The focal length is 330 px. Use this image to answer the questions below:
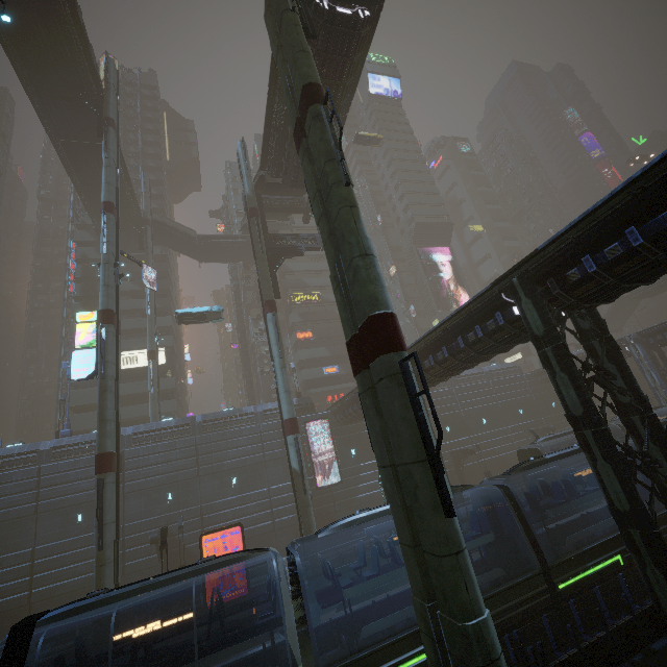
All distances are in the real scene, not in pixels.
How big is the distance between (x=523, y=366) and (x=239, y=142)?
246 ft

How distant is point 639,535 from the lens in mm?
10055

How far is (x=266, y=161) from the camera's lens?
26.6 m

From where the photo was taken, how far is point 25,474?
27094 mm

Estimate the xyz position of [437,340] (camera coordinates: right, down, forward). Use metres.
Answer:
(5.54, 0.36, 17.83)

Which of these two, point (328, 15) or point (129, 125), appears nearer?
point (328, 15)

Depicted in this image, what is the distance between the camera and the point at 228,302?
244 ft

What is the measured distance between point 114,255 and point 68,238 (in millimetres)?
39052

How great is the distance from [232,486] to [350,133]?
8007 centimetres

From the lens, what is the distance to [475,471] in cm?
3853

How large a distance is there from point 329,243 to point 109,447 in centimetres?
1753

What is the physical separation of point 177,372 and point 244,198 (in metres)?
29.0

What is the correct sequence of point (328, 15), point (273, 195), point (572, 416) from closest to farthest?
point (572, 416)
point (328, 15)
point (273, 195)

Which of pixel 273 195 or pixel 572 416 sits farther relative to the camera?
pixel 273 195

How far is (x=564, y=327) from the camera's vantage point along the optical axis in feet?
40.5

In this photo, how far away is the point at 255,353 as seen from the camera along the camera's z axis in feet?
156

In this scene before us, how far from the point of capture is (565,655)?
917 centimetres

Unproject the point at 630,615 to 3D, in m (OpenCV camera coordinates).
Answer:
(9.01, 8.57, 10.13)

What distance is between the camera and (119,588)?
29.8ft

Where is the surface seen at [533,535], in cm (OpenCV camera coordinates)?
(708, 716, 1184)

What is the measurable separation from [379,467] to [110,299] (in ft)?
70.5

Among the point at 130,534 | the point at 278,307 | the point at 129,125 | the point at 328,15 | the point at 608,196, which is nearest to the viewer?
the point at 608,196

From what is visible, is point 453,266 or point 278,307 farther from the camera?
point 453,266
